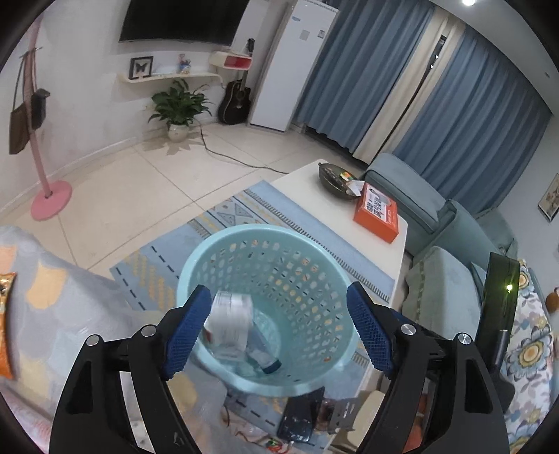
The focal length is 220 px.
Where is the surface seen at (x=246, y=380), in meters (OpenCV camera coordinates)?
(-0.036, 0.159, 0.189)

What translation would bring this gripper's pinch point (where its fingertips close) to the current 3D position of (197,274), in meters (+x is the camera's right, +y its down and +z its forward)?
(-0.113, 0.024, 0.148)

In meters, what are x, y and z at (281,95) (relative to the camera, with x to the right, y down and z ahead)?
(0.017, -1.468, 1.974)

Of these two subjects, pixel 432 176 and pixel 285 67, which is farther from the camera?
pixel 432 176

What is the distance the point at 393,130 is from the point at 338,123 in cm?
64.5

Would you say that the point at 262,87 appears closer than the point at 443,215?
No

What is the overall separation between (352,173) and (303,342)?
2.215m

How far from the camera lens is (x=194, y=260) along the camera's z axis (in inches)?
10.63

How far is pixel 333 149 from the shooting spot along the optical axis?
8.328ft

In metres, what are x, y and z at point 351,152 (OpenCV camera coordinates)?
(0.837, -0.935, 2.301)

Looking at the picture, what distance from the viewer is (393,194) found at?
1.370 meters

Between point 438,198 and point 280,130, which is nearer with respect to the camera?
point 438,198

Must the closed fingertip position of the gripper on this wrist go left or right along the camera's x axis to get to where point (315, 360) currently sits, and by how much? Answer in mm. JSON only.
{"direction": "right", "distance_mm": 56}

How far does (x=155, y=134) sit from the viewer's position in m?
1.482

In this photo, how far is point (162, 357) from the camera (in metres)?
0.060

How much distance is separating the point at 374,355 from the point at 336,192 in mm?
941

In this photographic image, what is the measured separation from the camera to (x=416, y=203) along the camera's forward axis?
1317mm

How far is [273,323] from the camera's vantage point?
46.8 cm

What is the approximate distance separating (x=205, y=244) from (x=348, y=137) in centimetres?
241.9

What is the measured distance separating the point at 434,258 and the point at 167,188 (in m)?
1.738

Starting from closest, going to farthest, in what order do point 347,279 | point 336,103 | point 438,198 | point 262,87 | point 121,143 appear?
point 347,279, point 121,143, point 438,198, point 262,87, point 336,103

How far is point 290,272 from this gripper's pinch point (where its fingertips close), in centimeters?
28.6

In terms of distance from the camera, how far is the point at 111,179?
3.522 feet

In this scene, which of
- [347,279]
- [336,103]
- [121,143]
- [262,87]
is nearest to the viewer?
[347,279]

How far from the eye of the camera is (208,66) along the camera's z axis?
1433mm

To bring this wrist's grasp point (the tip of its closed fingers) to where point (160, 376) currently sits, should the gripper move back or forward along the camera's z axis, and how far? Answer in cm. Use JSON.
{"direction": "back", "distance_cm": 8.0}
